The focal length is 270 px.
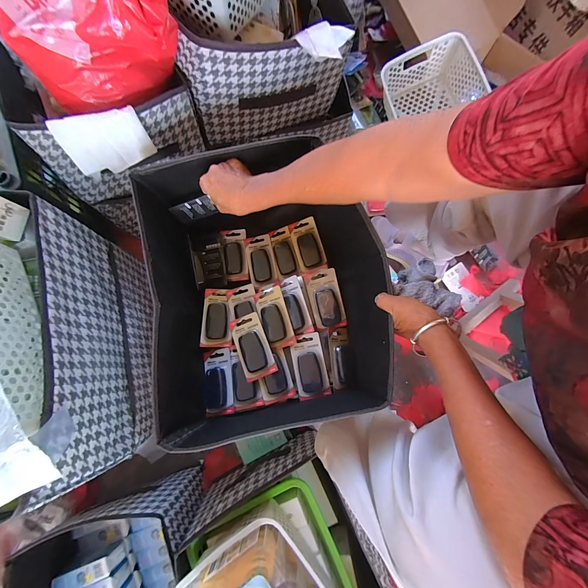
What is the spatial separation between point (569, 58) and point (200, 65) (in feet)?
1.510

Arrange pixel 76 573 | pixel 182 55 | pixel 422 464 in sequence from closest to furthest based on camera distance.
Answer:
1. pixel 422 464
2. pixel 182 55
3. pixel 76 573

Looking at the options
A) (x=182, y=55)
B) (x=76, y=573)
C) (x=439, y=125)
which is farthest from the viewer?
(x=76, y=573)

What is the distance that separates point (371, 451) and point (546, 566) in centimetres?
23.1

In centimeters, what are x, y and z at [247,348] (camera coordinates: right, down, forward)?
(-7.9, 9.2, 45.2)

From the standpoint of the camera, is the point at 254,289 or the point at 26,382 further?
the point at 254,289

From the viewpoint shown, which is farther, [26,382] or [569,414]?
[26,382]

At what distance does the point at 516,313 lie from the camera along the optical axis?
0.418 m

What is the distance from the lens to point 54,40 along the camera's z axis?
13.94 inches

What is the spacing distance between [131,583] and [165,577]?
64 millimetres

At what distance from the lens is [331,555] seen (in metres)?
0.488

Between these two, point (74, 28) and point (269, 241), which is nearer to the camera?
point (74, 28)

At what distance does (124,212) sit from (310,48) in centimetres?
50.7

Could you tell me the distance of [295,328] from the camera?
477 mm

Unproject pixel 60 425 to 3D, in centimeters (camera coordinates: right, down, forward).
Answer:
(-28.8, 16.2, 32.8)

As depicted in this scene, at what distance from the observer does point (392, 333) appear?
347 millimetres

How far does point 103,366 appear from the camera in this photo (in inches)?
16.60

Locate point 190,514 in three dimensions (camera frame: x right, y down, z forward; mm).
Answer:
(-201, 427, 517)

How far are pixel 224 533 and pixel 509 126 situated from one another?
673mm

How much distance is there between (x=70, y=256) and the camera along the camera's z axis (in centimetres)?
41.8

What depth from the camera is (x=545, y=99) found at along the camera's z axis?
0.167m

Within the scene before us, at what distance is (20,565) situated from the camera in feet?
1.523

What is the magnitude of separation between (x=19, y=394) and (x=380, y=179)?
1.530 ft
